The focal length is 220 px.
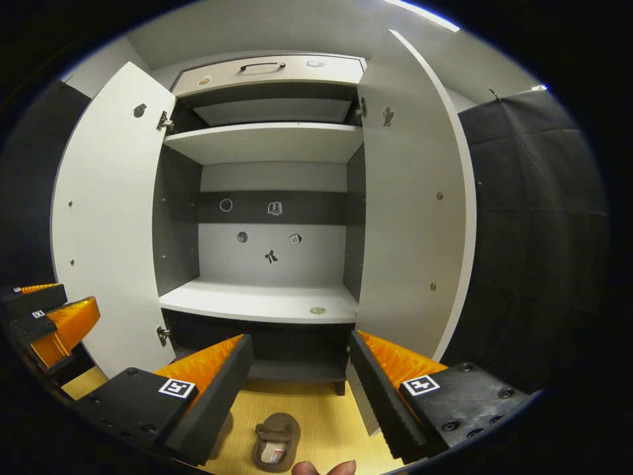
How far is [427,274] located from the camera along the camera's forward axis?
0.199 meters

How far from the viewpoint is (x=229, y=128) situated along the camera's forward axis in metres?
0.378

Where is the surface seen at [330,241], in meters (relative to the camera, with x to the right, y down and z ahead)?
(0.047, 0.016, 0.694)

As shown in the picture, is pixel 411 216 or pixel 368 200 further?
pixel 368 200

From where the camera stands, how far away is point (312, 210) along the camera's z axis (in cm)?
68.3

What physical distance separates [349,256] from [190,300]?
46.3cm

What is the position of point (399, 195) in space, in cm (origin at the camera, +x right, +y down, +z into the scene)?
(11.4, -6.5, 27.0)

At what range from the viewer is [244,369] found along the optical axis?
115 mm

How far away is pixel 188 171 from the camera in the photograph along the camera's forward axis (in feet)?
1.734

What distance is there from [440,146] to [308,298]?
1.596 feet

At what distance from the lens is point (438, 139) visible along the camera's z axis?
16.7 cm

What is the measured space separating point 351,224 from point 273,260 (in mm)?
284

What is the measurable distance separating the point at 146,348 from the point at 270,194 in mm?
617

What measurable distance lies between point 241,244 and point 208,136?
15.98 inches

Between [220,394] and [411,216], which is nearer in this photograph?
[220,394]

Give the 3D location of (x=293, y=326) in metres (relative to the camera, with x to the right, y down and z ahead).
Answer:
(-0.075, 0.355, 0.680)

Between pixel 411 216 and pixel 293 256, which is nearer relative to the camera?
pixel 411 216

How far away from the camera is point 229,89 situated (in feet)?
1.195

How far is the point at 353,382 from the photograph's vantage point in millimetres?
355

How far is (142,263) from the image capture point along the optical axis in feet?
1.079

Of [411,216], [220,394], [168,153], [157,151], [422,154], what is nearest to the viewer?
[220,394]

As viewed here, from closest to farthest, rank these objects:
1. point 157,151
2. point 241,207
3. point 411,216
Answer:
1. point 411,216
2. point 157,151
3. point 241,207

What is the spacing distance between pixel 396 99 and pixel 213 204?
2.082ft
